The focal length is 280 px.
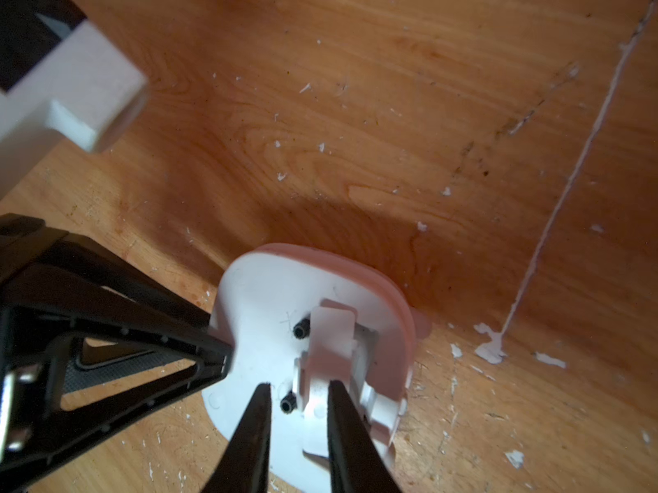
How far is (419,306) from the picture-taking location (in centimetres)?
14.0

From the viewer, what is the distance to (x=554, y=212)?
0.13 meters

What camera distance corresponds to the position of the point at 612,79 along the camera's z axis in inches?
4.69

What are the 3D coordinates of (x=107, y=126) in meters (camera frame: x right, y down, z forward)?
(-0.069, -0.035, 0.078)

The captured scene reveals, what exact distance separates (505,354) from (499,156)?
82 millimetres

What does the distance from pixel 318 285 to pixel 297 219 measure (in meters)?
0.05

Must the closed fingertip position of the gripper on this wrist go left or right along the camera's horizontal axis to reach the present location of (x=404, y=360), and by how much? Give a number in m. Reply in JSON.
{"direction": "right", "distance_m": 0.037}

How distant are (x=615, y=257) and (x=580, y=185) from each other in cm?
2.9

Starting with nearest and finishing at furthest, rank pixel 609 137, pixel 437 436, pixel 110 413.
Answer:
pixel 110 413, pixel 609 137, pixel 437 436

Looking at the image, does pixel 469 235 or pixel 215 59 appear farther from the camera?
pixel 215 59

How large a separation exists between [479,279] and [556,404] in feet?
0.18

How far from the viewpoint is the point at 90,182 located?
0.672 feet

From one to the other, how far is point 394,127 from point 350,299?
8.4 centimetres

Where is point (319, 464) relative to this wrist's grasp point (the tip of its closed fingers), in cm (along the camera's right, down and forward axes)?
(0.5, 3.5, 2.0)

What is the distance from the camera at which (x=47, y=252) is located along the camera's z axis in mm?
92

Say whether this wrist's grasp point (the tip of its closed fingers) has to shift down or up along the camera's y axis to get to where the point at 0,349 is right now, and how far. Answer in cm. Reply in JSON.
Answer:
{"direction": "up", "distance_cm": 2.3}

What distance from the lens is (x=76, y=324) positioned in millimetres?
79

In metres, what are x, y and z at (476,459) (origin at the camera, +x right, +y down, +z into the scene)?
(0.066, 0.091, 0.136)

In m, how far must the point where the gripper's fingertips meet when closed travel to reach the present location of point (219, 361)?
0.05

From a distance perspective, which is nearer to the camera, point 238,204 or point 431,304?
point 431,304

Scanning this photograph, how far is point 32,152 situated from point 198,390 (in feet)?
0.33

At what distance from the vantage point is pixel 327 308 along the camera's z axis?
0.11 m

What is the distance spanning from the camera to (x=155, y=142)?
18.5 centimetres

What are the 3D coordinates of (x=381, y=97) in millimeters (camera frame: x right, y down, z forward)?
(26, -71, 142)

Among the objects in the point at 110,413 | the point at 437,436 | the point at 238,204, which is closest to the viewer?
the point at 110,413

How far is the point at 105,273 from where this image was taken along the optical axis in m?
0.11
